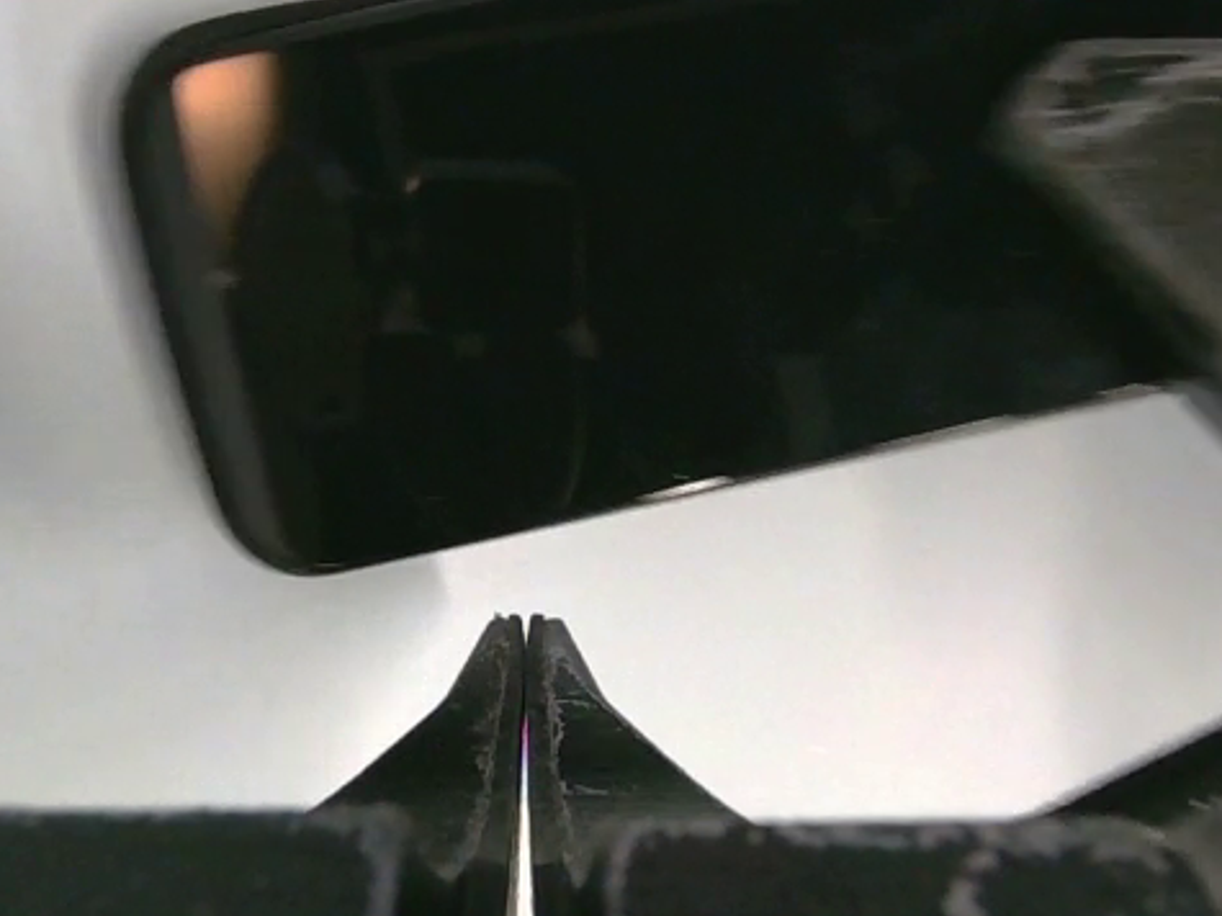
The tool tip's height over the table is 23mm.
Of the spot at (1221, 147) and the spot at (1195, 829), the spot at (1195, 829) is lower.
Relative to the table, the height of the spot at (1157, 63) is 59mm.
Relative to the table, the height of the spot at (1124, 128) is 58mm.
